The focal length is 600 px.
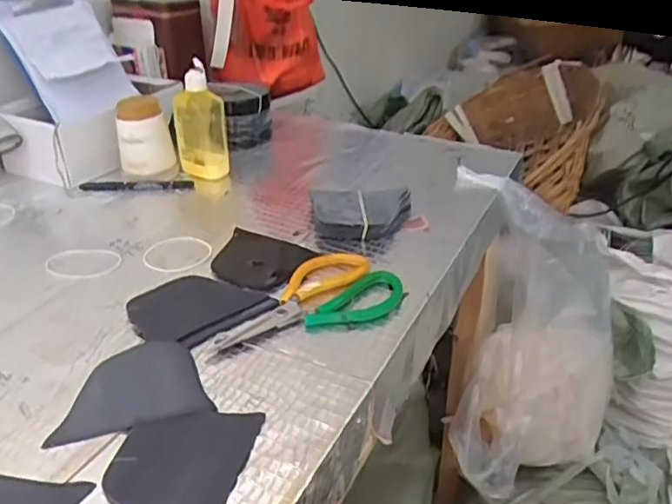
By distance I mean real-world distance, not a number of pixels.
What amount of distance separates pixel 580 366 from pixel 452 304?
0.372 meters

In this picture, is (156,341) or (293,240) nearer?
(156,341)

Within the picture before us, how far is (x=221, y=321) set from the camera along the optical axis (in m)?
0.532

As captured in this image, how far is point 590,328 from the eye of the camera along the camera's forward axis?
93.1 centimetres

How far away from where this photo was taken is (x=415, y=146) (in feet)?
2.984

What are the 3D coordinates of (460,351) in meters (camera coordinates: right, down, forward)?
(0.192, 0.154, 0.927)

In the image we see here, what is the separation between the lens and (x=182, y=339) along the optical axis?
51.6cm

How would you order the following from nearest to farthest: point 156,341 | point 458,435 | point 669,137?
point 156,341, point 458,435, point 669,137

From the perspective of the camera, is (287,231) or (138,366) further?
(287,231)

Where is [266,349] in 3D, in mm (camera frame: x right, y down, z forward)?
(-59, 83, 510)

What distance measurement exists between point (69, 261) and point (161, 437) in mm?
282

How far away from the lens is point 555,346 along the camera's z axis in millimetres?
865

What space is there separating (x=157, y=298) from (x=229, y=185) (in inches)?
10.09

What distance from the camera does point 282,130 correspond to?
100.4 cm

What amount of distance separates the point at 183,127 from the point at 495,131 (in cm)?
121.4

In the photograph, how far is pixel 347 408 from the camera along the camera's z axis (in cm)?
45.3

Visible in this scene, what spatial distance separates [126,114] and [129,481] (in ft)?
1.683

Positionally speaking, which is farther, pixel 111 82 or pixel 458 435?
pixel 111 82

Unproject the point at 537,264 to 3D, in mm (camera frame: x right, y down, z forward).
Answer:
(285, 18, 847)

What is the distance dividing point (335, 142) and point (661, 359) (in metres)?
0.703

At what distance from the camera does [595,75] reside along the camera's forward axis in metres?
1.555

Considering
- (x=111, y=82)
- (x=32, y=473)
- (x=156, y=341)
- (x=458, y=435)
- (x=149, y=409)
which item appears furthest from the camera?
(x=111, y=82)

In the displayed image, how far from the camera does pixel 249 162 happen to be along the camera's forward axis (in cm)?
91.9
